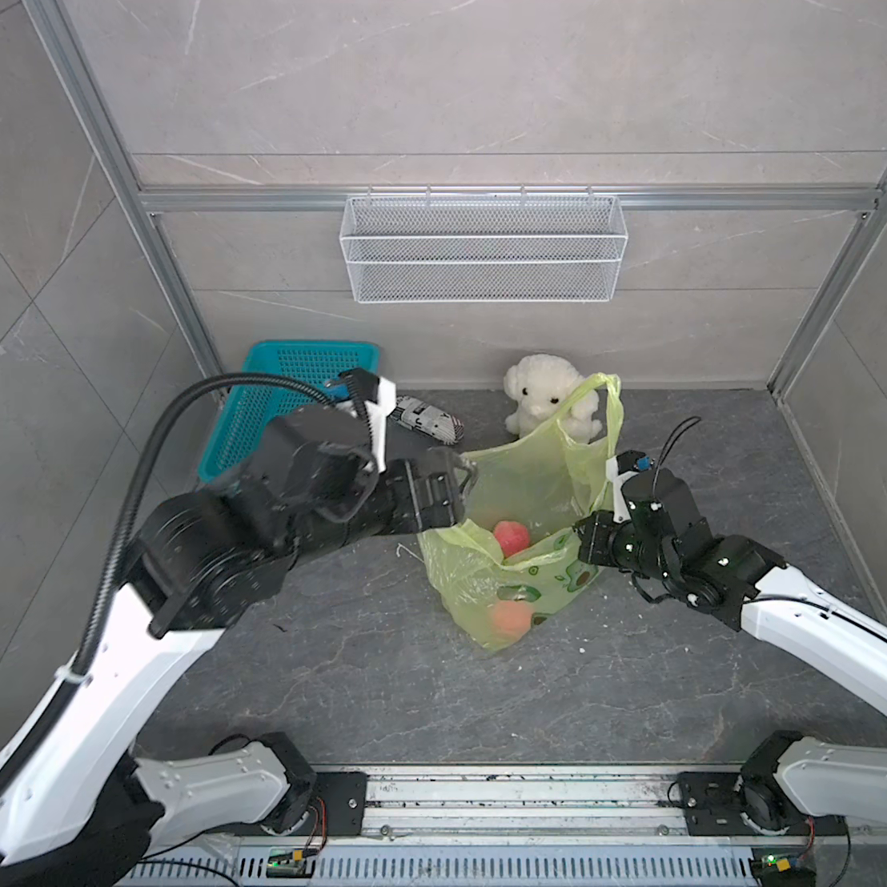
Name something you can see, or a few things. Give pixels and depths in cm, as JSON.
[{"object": "white wire mesh shelf", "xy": [575, 254], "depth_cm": 90.0}]
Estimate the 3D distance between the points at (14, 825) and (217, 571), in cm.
20.3
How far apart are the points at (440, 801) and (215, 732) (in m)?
0.329
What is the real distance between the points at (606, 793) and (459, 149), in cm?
93.4
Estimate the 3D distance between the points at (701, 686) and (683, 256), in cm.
71.0
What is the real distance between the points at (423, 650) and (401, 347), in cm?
60.3
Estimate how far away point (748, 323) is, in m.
1.138
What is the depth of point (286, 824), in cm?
67.0
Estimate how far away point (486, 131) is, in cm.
86.9
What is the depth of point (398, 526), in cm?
49.8
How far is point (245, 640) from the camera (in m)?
0.898
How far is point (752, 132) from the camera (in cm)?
87.1
